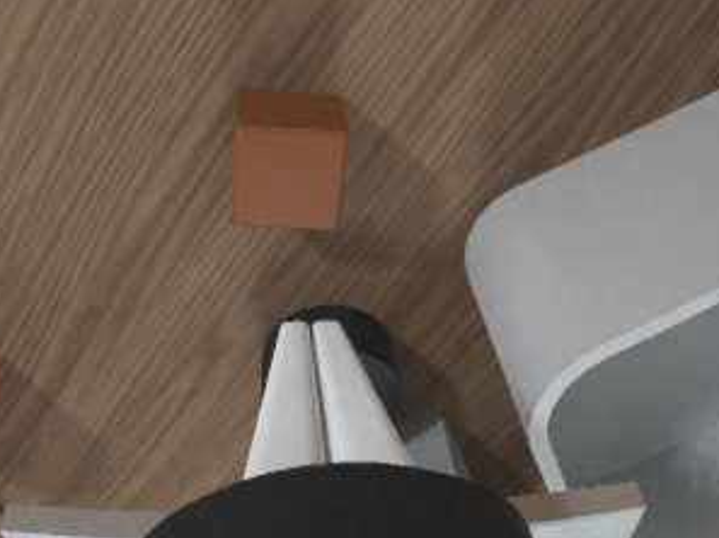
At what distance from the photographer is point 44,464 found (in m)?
0.28

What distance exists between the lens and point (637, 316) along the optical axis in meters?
0.17

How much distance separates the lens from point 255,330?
0.25 m

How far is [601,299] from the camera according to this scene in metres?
0.18

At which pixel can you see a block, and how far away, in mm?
[289,161], 189 mm

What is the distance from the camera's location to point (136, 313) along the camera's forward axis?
0.24 metres

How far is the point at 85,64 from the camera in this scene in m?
0.20
